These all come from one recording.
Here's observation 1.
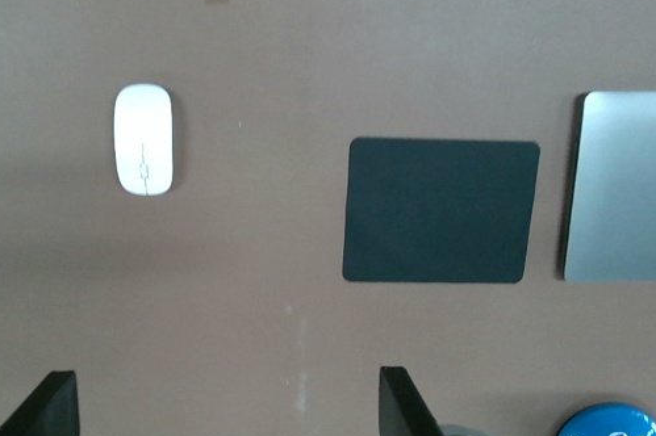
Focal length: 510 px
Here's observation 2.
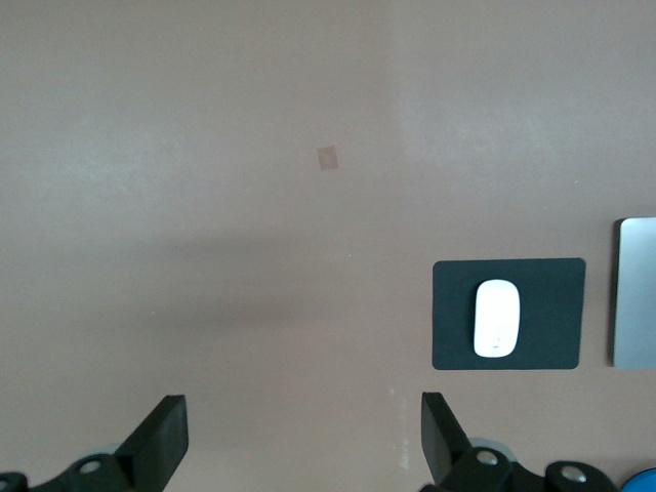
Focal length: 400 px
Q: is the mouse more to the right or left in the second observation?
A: right
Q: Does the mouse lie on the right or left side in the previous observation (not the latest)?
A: left
